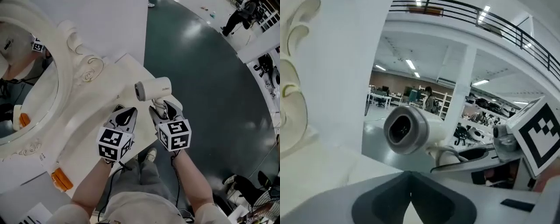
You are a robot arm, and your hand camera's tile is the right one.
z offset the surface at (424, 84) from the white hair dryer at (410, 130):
5.18 m
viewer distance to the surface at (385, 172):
0.29 m
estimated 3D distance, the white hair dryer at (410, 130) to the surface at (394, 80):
5.51 m
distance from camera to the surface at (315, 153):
0.18 m
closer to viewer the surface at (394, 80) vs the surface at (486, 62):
the surface at (486, 62)
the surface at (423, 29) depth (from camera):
2.00 m
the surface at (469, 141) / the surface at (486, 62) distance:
2.34 m
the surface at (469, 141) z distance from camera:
2.40 m
